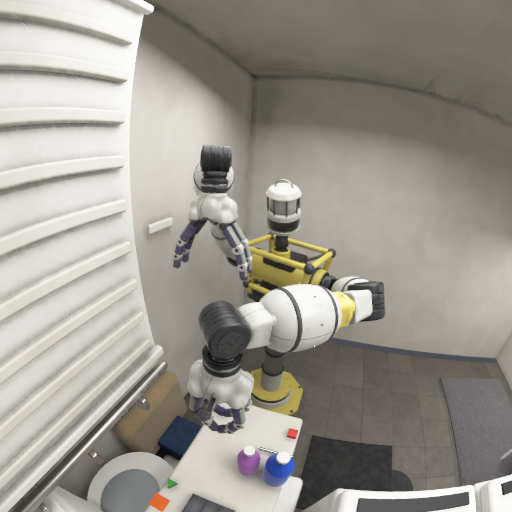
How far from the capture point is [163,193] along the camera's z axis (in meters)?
1.210

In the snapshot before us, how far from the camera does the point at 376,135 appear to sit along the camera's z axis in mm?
1749

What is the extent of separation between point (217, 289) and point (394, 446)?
2.059m

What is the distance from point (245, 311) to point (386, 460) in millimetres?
1860

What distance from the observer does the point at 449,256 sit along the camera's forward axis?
1.835 metres

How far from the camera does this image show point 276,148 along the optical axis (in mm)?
2103

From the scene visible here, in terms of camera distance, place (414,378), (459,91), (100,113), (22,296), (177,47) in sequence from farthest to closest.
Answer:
(414,378) → (459,91) → (177,47) → (100,113) → (22,296)

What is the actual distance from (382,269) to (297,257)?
4.302ft

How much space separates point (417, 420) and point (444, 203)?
1.983 m

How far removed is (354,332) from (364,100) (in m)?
2.389

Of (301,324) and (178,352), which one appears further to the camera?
(178,352)

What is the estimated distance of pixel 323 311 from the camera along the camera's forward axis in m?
0.463

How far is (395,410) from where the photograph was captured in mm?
1581

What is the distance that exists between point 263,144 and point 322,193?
2.395 ft

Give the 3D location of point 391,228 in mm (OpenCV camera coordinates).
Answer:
(1261, -256, 1984)

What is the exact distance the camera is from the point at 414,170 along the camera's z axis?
1.728 m

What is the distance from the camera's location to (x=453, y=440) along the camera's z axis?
3.668 ft

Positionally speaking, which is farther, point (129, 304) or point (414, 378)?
point (414, 378)

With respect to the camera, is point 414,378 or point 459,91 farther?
point 414,378

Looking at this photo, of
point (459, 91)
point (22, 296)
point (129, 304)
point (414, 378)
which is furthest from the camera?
point (414, 378)

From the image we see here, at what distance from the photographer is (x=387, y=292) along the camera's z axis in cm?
219.5

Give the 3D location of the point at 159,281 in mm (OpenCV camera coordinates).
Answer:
(-559, 148, 1312)

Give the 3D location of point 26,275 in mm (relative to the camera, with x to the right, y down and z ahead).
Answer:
(-501, 43, 354)
